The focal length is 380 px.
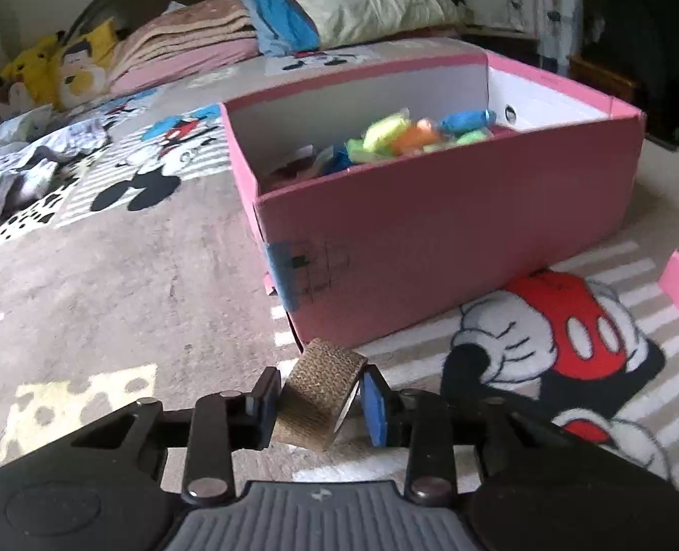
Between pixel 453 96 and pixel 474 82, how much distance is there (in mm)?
32

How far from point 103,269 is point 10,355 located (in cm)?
12.4

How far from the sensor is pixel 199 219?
34.1 cm

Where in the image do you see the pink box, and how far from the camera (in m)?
[451,229], 0.184 m

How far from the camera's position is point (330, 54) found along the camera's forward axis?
0.899 m

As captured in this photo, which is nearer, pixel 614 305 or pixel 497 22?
pixel 614 305

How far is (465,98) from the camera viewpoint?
0.353 m

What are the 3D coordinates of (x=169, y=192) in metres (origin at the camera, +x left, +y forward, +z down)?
(0.192, 0.395, -0.096)

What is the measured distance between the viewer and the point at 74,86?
1.134 metres

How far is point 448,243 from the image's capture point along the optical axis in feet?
0.619

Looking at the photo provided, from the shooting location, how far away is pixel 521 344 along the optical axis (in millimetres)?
198

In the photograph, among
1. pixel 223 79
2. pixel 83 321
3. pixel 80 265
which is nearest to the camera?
pixel 83 321

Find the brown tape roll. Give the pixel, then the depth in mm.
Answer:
(318,395), 133 mm

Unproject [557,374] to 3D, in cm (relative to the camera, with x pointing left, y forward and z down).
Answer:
(-11.9, 17.9, 5.3)

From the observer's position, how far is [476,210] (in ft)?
0.595

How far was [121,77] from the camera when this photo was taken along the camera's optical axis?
1021 millimetres

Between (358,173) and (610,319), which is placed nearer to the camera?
(358,173)

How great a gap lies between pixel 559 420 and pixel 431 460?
0.138m

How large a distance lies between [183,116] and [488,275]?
647mm
